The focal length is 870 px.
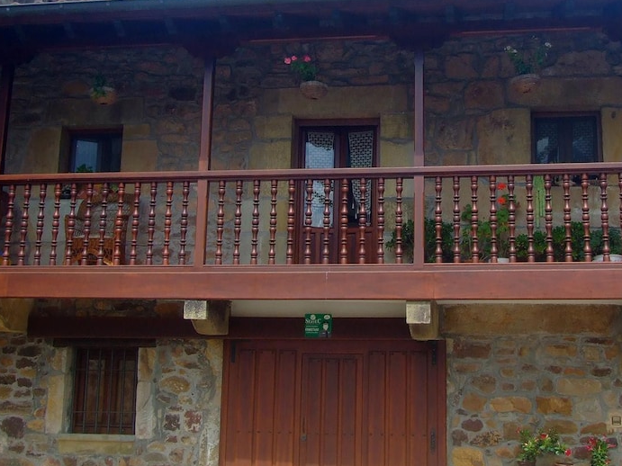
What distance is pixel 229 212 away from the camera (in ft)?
30.0

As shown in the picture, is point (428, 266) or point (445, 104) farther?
point (445, 104)

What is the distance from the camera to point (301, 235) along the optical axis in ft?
27.8

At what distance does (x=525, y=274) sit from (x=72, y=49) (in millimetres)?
4943

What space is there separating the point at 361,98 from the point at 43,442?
15.7 feet

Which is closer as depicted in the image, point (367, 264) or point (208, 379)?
point (367, 264)

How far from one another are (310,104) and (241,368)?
2821 mm

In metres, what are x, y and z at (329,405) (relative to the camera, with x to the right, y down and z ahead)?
(0.19, 1.71, 8.75)

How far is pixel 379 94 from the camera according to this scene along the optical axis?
355 inches

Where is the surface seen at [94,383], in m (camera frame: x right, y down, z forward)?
(-2.23, 1.55, 9.28)

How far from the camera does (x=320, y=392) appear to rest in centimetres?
879

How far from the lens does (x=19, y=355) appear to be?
9308 mm

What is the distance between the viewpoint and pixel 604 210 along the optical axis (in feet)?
23.4

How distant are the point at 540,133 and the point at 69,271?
4806mm

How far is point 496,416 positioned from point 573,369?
0.87 meters

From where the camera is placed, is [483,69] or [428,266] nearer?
[428,266]

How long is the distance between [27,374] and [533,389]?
16.9 ft

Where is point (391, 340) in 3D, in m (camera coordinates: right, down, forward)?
(0.80, 1.07, 8.66)

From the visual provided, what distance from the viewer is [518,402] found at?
827cm

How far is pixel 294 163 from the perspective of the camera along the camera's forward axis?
9225 mm

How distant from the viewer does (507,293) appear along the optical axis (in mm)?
7252
